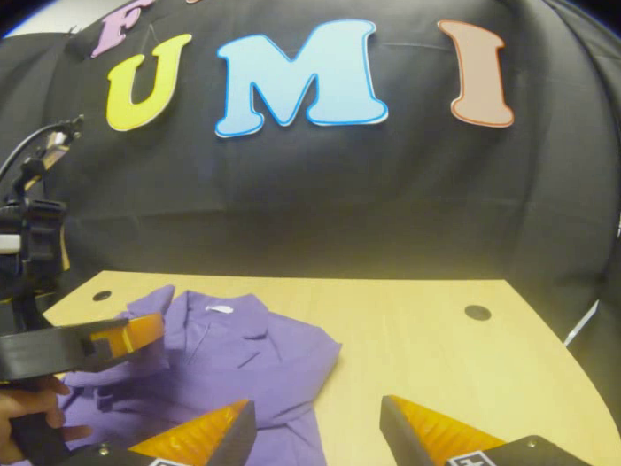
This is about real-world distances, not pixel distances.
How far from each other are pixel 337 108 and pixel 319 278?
1.318 feet

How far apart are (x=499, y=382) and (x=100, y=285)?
92.8cm

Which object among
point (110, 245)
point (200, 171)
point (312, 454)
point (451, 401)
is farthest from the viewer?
point (110, 245)

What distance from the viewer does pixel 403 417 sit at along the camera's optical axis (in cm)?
10.1

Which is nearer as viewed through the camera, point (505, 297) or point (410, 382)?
point (410, 382)

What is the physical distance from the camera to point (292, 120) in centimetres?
52.6

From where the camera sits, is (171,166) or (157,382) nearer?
(157,382)

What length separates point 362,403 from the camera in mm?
277

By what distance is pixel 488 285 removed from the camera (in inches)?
20.47

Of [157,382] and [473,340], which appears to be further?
[473,340]

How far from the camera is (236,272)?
2.157 ft

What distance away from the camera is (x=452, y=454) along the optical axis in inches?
2.51

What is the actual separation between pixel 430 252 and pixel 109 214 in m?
0.854

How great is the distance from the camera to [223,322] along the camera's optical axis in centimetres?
45.5

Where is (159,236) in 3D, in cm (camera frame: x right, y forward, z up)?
(-39.4, 67.1, 0.0)

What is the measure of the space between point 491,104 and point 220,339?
2.324 feet

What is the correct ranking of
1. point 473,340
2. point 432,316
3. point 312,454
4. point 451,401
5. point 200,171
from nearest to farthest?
point 312,454, point 451,401, point 473,340, point 432,316, point 200,171

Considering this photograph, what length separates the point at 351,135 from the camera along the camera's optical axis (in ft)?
1.679

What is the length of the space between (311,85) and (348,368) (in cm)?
56.2

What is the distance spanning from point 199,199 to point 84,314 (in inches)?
16.34

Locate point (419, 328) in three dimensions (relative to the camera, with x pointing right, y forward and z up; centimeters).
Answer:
(17.8, 41.2, -17.0)

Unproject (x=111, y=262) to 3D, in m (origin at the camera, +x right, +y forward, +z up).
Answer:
(-0.622, 0.729, -0.079)

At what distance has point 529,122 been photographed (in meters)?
0.427
